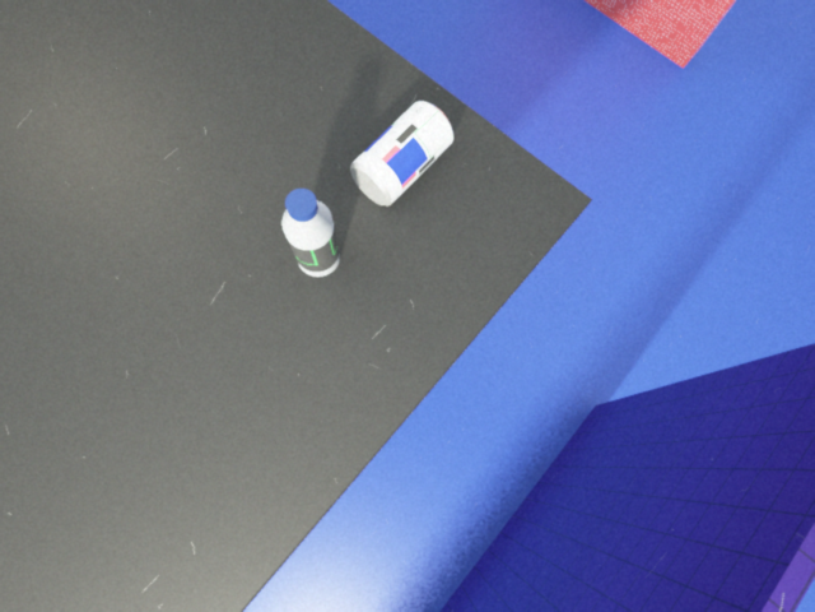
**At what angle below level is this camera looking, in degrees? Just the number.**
74

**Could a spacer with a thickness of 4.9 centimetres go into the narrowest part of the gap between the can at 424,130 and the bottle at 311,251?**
Yep

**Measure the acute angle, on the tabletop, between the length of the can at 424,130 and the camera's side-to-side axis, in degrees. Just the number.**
48

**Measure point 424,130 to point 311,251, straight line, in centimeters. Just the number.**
20.3

